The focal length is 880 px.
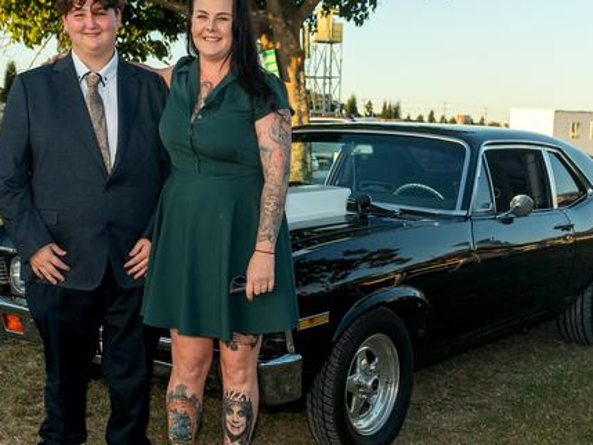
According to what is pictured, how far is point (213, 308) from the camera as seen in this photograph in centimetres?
301

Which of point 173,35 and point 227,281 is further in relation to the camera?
point 173,35

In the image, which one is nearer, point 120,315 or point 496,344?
point 120,315

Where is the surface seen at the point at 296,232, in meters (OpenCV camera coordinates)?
(0.00, 0.05, 4.06)

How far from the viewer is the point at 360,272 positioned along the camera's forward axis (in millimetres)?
3821

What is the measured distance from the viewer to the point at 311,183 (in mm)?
5190

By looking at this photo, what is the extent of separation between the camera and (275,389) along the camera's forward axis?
3.46m

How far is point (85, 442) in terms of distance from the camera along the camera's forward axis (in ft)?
12.4

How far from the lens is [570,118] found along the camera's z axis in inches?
1737

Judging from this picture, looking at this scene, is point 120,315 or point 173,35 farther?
point 173,35

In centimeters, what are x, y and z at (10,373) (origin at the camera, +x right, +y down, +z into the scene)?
(-167, 89, 507)

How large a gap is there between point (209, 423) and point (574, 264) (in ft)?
8.63

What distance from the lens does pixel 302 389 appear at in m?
3.56

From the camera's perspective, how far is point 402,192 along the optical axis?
484 cm

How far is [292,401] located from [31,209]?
1.28 metres

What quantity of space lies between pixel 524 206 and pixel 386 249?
1.18 meters

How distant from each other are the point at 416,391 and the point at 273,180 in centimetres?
256

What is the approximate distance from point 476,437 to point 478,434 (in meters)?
0.05

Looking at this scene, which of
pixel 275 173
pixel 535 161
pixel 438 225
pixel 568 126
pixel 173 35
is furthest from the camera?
pixel 568 126

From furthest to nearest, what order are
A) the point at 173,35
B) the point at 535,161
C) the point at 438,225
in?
1. the point at 173,35
2. the point at 535,161
3. the point at 438,225

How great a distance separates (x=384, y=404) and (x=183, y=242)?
1566 mm

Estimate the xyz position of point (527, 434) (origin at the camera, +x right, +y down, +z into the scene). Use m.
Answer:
(1.15, 1.06, 4.38)

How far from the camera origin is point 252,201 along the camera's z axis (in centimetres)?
300
